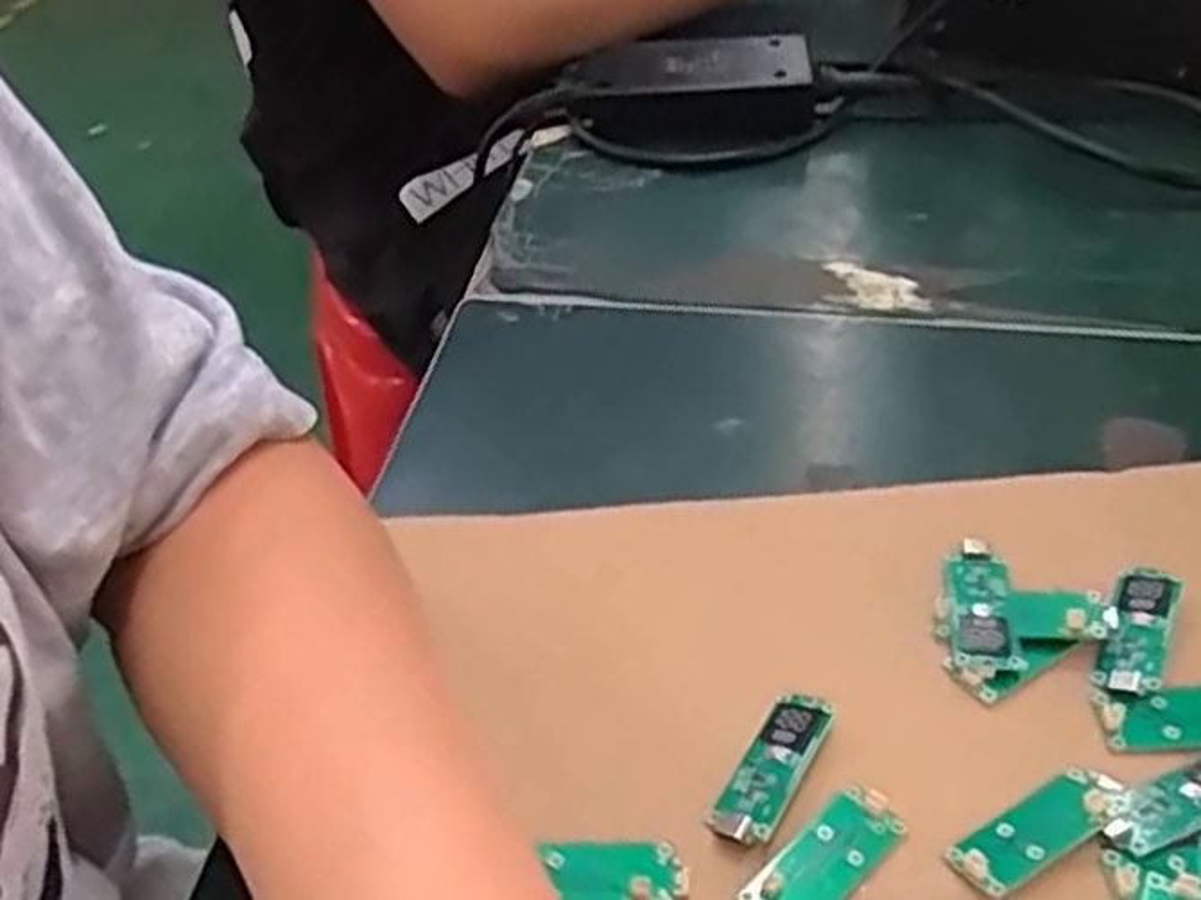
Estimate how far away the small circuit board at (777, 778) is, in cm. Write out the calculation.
Edge pixels: (812, 696), (730, 841)
Physical size: about 4.6 cm
Apparent size = sqrt((812 - 730)^2 + (841 - 696)^2) = 167 px
Focal length: about 1160 px
Distance from the camera = focal length * physical size / apparent size = 1160 * 4.6 / 167 = 32.0 cm
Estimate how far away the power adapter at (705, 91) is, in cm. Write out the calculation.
Edge pixels: (569, 103), (815, 93)
Physical size: about 13.0 cm
Apparent size = sqrt((815 - 569)^2 + (103 - 93)^2) = 246 px
Distance from the camera = focal length * physical size / apparent size = 1160 * 13.0 / 246 = 61.3 cm
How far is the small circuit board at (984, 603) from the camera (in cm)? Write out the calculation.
Edge pixels: (964, 539), (986, 680)
Physical size: about 4.4 cm
Apparent size = sqrt((986 - 964)^2 + (680 - 539)^2) = 143 px
Distance from the camera = focal length * physical size / apparent size = 1160 * 4.4 / 143 = 35.7 cm
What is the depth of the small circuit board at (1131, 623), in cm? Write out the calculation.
Edge pixels: (1151, 568), (1124, 693)
Physical size: about 3.8 cm
Apparent size = sqrt((1151 - 1124)^2 + (693 - 568)^2) = 128 px
Distance from the camera = focal length * physical size / apparent size = 1160 * 3.8 / 128 = 34.4 cm
